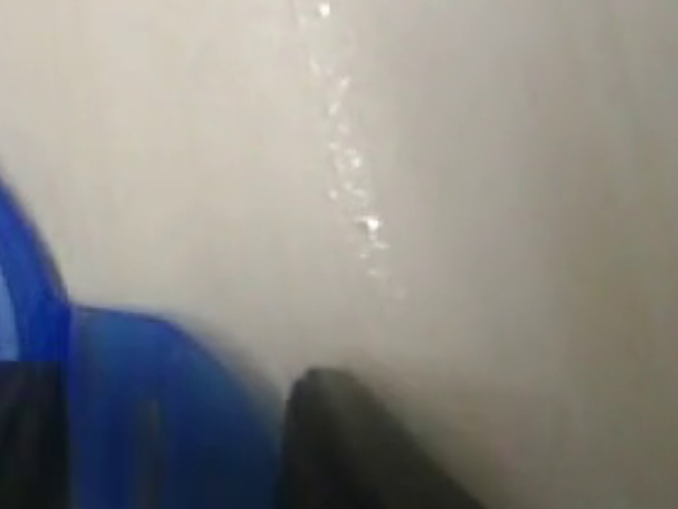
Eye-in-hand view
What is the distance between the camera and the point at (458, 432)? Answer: 4.8 inches from the camera.
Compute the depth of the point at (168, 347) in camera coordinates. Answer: I'd say 4.9 inches.
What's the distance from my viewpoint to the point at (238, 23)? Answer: It's about 4.8 inches away.
